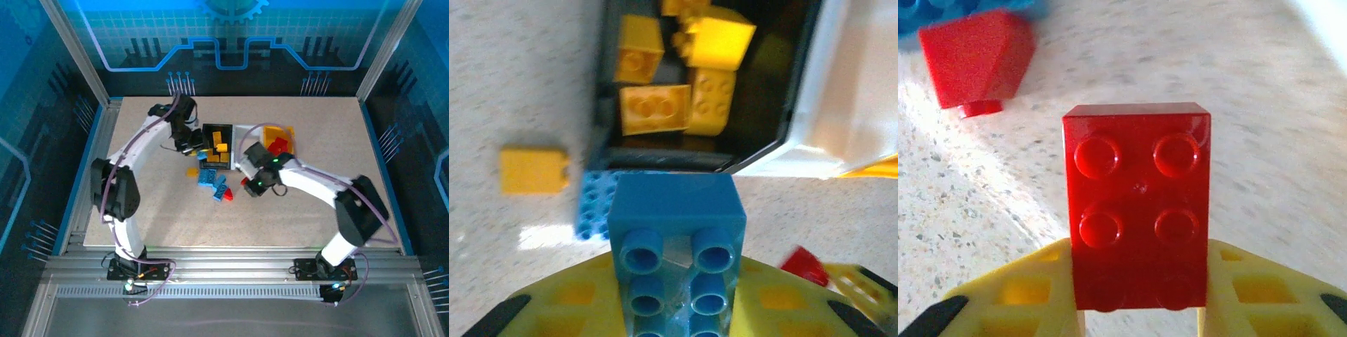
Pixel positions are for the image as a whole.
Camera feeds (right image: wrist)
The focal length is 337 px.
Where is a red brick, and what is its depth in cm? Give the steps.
Position in the image: (978, 58)
Opposite edges: (932, 78), (1035, 50)
Size in the image = √((1035 - 932)² + (78 - 50)²) = 107 px
True size ≈ 4.1 cm
Distance from the camera = focal length · true size / size in the image = 337 · 4.1 / 107 = 12.9 cm
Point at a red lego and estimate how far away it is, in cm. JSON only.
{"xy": [1137, 204], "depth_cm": 7.0}
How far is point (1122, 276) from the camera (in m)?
0.072
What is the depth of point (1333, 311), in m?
0.057
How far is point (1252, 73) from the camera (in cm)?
14.6
